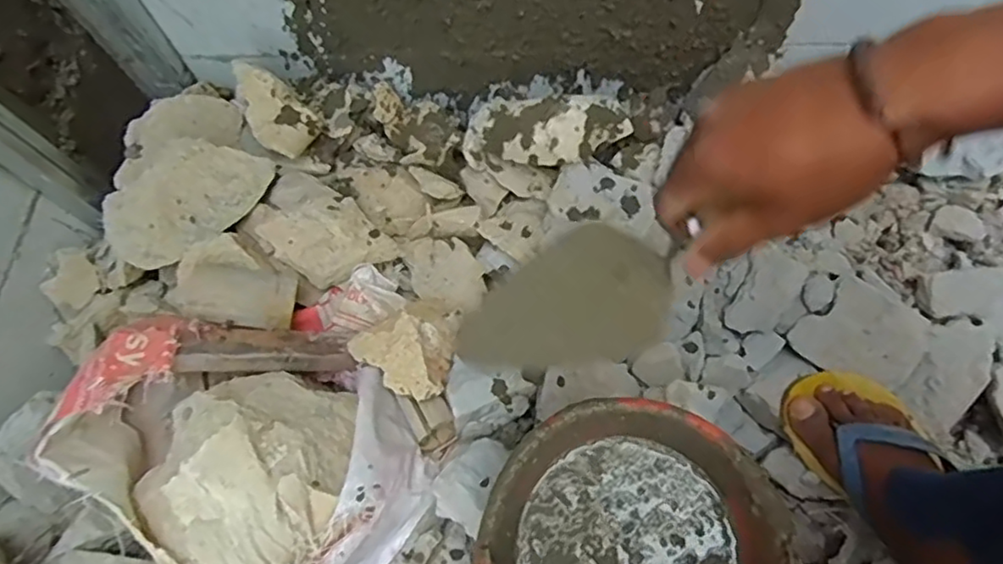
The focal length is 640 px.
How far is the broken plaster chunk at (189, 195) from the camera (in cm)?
74.9
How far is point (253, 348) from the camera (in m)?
0.691
